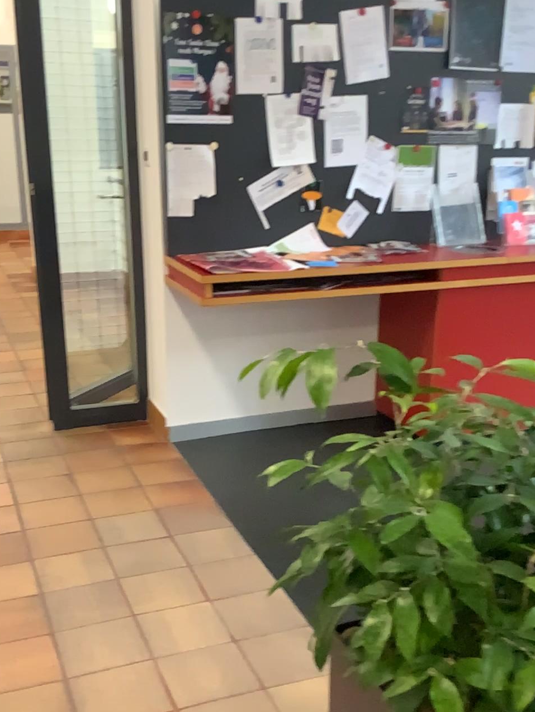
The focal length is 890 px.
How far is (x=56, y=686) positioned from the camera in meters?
2.39

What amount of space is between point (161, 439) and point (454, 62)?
7.38ft

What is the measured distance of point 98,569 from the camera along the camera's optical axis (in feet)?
9.95

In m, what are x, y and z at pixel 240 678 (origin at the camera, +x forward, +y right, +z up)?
(2.44, -0.07, -0.90)

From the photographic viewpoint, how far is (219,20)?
3827 millimetres

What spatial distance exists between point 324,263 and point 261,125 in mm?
671

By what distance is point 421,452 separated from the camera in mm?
1628

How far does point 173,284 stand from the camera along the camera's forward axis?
3.86 m

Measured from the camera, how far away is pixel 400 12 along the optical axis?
161 inches

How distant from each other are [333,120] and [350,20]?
426 mm

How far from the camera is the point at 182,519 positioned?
11.3ft

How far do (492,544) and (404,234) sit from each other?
9.83 feet

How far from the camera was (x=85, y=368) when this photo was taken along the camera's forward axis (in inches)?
190

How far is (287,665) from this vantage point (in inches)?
98.3

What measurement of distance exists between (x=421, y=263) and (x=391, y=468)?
101 inches

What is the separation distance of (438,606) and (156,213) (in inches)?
114

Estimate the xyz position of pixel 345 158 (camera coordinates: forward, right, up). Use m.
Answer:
(4.17, 0.36, 0.91)

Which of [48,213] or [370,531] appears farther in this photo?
[48,213]

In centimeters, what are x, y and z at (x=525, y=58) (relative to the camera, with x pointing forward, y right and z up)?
(440, 125, 144)
